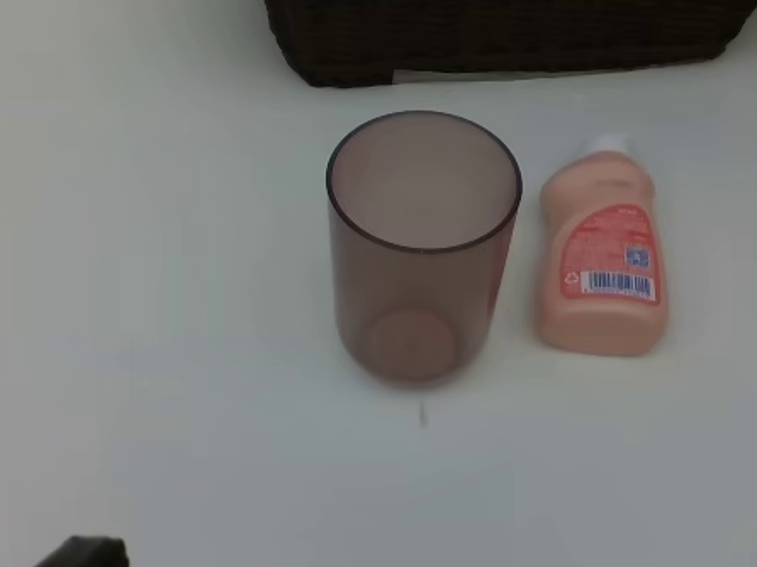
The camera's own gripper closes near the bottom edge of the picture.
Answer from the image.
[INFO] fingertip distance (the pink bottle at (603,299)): 303 mm
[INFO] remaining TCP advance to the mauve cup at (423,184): 262 mm
